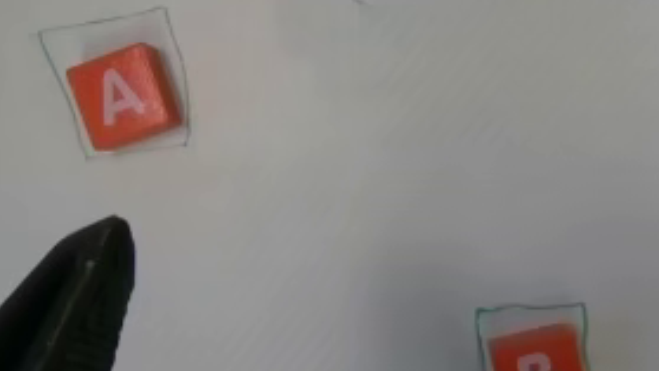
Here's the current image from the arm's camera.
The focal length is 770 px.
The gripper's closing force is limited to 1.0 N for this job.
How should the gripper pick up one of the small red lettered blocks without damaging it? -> Grip it gently by two opposite sides and lift it straight up.
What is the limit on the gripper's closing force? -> 1.0 N
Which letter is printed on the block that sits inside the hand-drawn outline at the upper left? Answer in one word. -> A
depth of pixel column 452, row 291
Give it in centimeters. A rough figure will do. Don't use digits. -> Twenty-eight centimetres.
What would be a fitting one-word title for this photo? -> Blocks
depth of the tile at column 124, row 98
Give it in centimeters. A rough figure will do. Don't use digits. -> Twenty-seven centimetres.
